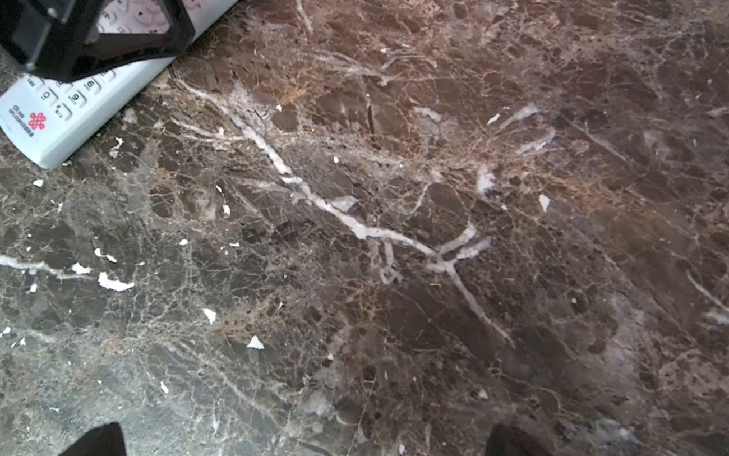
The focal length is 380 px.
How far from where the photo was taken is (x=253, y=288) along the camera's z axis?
193mm

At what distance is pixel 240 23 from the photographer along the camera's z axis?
0.23 m

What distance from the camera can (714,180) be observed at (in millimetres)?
224

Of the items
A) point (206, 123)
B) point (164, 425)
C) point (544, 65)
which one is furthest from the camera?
point (544, 65)

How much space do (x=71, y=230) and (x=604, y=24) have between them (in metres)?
0.33

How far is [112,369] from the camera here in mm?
177

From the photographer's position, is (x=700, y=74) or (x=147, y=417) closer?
(x=147, y=417)

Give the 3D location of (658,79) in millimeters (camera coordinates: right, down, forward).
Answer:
(156, -76, 237)

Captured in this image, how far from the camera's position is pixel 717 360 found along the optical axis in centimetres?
20.1

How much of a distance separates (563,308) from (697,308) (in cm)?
6.0

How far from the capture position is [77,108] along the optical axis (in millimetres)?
190

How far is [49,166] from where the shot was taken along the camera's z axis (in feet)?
0.62

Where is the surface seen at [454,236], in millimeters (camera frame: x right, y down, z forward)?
(44, 5, 207)

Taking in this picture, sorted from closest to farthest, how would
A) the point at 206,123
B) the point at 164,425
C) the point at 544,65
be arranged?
the point at 164,425
the point at 206,123
the point at 544,65

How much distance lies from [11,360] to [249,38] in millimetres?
221

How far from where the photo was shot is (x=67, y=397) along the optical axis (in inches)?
6.75

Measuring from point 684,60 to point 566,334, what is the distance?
0.16 metres

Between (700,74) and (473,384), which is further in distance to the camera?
(700,74)

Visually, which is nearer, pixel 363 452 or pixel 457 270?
pixel 363 452

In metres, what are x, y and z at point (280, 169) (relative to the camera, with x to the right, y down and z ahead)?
(-0.049, -0.031, 0.210)

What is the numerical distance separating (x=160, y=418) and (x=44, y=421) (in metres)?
0.06

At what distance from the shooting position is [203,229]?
0.20 meters

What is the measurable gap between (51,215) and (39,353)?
73 millimetres
